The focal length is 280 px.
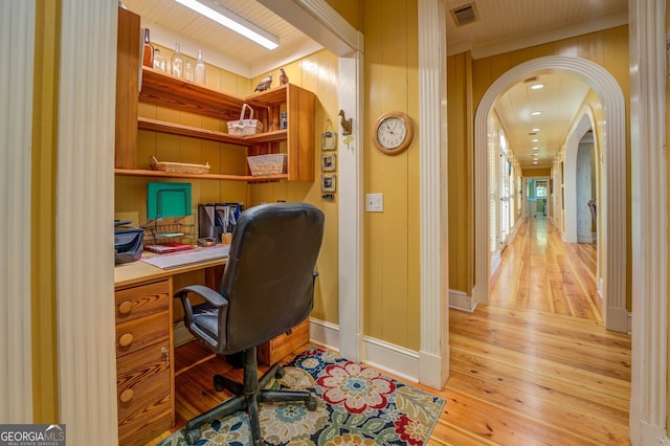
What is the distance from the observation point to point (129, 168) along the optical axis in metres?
1.56

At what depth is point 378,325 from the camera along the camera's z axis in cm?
200

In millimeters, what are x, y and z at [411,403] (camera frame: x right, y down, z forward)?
(432, 1015, 1594)

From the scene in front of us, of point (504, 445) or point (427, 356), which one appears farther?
point (427, 356)

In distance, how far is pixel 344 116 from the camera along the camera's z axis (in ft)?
6.54

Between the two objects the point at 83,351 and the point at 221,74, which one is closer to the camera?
the point at 83,351

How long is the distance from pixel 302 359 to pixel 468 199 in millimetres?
2258

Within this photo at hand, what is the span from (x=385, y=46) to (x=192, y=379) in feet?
8.43

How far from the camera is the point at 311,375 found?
1.85 metres

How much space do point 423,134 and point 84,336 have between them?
179 centimetres

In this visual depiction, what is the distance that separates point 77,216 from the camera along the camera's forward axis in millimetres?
723

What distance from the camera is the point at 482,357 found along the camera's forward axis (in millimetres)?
2090

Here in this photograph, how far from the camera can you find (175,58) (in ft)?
6.89

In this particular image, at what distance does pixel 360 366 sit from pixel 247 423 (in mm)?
807

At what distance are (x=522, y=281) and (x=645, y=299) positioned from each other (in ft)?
10.3

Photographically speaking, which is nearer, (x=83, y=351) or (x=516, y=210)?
(x=83, y=351)

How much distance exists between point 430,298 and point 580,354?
1.38 meters

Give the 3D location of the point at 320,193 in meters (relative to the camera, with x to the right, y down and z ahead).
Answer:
(-0.11, -0.24, 2.27)

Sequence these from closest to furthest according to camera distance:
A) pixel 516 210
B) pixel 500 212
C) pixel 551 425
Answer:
pixel 551 425 → pixel 500 212 → pixel 516 210

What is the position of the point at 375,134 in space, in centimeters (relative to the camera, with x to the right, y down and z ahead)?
(28, -61, 196)

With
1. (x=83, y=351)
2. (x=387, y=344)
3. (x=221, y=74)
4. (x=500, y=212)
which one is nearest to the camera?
(x=83, y=351)

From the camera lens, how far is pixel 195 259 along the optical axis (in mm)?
1740

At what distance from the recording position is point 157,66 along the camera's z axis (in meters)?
2.02
